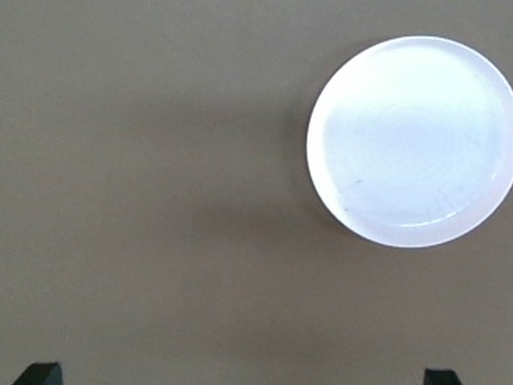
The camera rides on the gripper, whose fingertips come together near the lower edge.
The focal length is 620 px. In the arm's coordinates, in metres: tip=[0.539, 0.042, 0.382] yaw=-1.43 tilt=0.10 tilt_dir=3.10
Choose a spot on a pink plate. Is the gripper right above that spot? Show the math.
Pink plate: pixel (415, 141)
Spot straight below the gripper: (279, 134)
Error right in the image ≈ 0.118 m
Error up in the image ≈ -0.007 m
Image right, in the arm's axes = (cos(yaw), sin(yaw)) = (cos(-1.43), sin(-1.43)) = (0.140, -0.990)
Image up, in the arm's axes = (-sin(yaw), cos(yaw)) = (0.990, 0.140)
Move = error right × image right + error up × image up = 0.118 × (0.140, -0.990) + (-0.007) × (0.990, 0.140) = (0.010, -0.118) m
New position = tip + move = (0.539, 0.042) + (0.010, -0.118) = (0.549, -0.076) m
Distance to move = √(0.010² + (-0.118)²) = 0.118 m
Lined up (within 0.02 m)? 0.118 ≥ 0.02, so no
